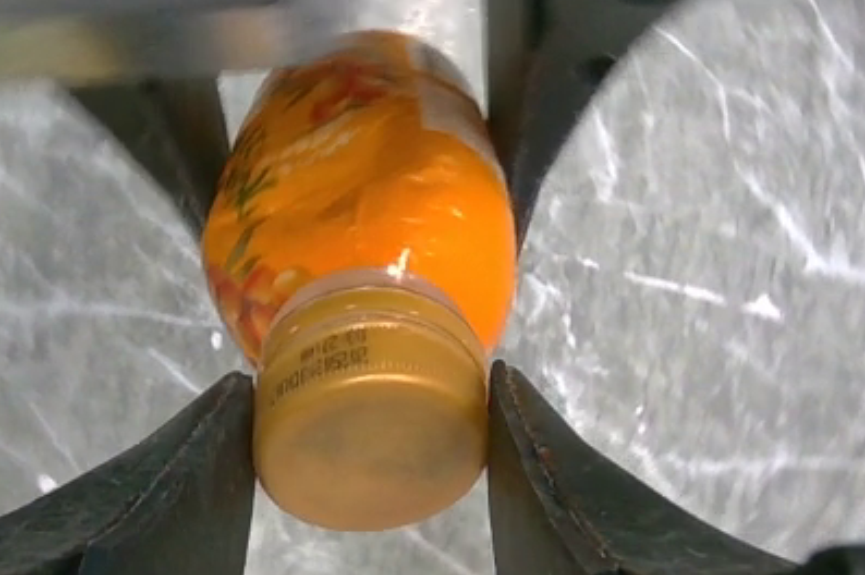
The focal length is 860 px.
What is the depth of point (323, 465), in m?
0.136
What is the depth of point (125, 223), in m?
0.409
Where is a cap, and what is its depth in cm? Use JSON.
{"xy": [371, 373], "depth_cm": 12.9}
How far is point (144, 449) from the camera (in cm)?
10.5
